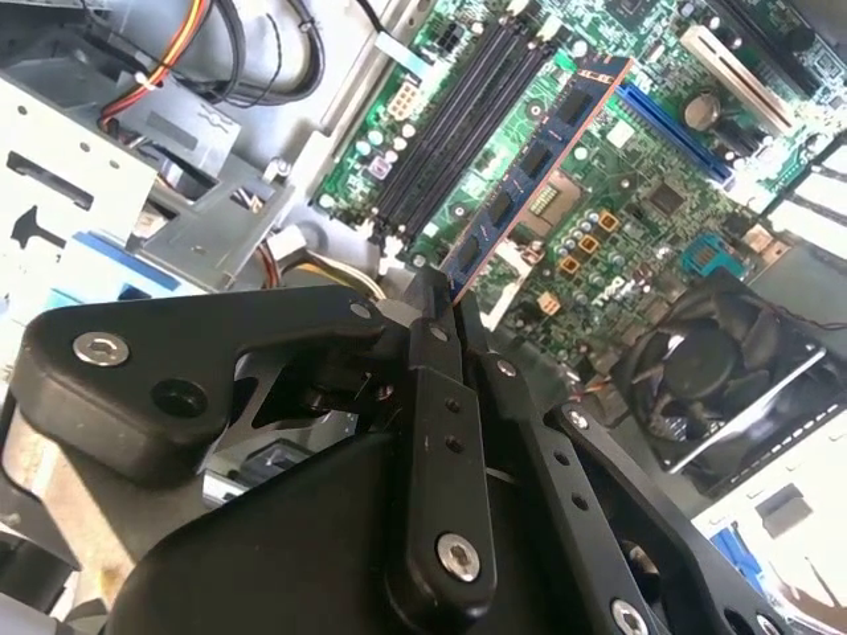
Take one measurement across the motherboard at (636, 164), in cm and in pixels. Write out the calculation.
Physical size ≈ 25.2 cm
Opposite edges: (423, 26), (778, 256)
Apparent size = √((778 - 423)² + (256 - 26)²) = 423 px
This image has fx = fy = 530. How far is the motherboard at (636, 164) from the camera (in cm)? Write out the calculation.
Distance = focal length × physical size / apparent size = 530 × 25.2 / 423 = 31.6 cm
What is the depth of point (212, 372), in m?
0.07
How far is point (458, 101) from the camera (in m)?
0.30
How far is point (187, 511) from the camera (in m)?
0.07
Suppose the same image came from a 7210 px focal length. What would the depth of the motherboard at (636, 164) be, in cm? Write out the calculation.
Distance = focal length × physical size / apparent size = 7210 × 25.2 / 423 = 429.5 cm
